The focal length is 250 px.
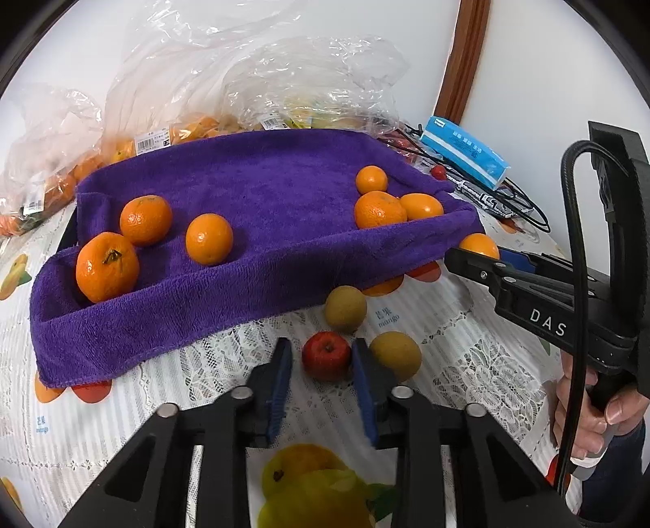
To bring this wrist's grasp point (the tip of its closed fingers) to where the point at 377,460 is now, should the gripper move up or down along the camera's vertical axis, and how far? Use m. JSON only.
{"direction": "down", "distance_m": 0.049}

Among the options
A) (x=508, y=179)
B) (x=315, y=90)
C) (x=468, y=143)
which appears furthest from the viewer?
(x=508, y=179)

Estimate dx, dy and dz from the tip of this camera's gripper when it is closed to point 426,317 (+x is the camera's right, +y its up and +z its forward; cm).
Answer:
(7.1, 1.1, 2.5)

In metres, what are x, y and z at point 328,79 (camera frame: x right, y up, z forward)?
(0.009, 0.245, 0.230)

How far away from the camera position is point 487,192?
0.960ft

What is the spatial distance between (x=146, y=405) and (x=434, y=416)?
128mm

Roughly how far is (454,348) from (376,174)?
16.6cm

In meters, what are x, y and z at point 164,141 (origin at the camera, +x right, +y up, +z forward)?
(-0.200, 0.179, 0.237)

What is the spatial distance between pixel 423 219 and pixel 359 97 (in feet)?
0.701

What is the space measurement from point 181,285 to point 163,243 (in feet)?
0.269

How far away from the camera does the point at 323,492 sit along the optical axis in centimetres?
8.1

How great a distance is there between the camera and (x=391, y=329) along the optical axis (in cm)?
14.6

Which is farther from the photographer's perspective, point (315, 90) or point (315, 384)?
point (315, 90)

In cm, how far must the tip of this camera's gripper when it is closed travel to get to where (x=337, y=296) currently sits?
2.9

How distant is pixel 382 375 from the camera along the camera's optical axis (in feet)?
0.289

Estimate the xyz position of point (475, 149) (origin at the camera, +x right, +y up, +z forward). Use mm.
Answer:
(244, 208, 296)

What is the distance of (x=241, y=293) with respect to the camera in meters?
0.119

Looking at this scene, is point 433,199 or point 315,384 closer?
point 315,384

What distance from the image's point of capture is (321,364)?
0.357 feet

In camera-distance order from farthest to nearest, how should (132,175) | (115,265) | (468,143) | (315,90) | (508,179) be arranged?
(508,179), (468,143), (315,90), (132,175), (115,265)

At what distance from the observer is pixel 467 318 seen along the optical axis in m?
0.160

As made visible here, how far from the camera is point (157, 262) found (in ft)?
0.474

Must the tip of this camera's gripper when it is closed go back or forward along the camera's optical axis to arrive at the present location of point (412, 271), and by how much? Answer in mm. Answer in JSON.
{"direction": "forward", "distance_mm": 51}

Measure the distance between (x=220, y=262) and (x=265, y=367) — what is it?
8.5cm

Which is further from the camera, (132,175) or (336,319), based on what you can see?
(132,175)

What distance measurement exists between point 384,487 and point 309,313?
0.341ft

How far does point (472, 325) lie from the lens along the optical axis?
0.155 metres
